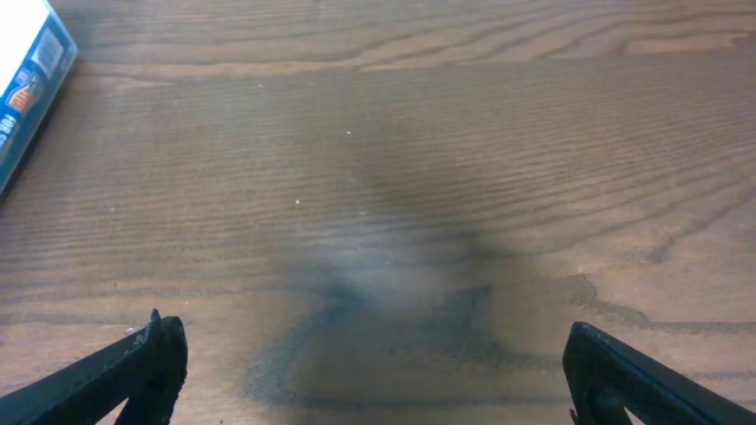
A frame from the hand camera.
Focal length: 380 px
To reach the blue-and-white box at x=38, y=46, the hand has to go left.
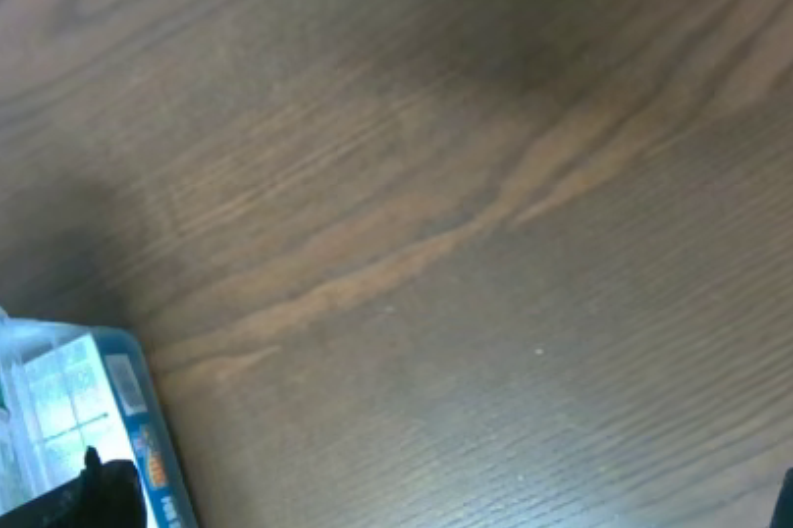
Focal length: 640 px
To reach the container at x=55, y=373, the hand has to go left.
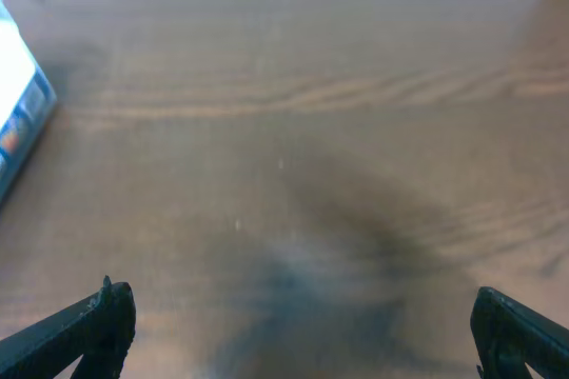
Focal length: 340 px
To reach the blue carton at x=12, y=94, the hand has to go left.
